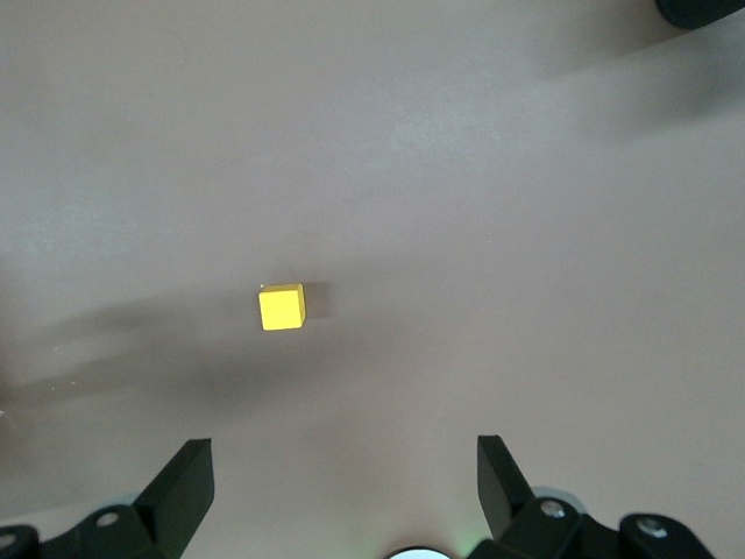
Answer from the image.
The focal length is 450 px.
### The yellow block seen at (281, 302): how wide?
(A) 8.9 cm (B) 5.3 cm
B

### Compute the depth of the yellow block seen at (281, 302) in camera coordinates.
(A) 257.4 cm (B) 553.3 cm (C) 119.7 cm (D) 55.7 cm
D

